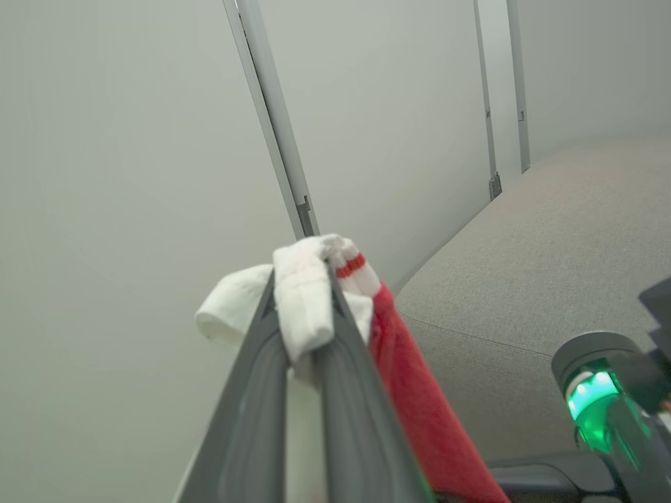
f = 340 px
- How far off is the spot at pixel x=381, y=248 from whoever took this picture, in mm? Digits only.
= 973
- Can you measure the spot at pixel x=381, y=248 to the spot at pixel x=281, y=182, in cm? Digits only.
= 39.3
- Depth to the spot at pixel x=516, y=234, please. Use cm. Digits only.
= 64.1
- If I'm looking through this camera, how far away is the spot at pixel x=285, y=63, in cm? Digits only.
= 67.5
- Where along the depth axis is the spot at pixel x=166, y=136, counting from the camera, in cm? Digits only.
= 51.0
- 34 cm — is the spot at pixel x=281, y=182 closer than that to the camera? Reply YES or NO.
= NO
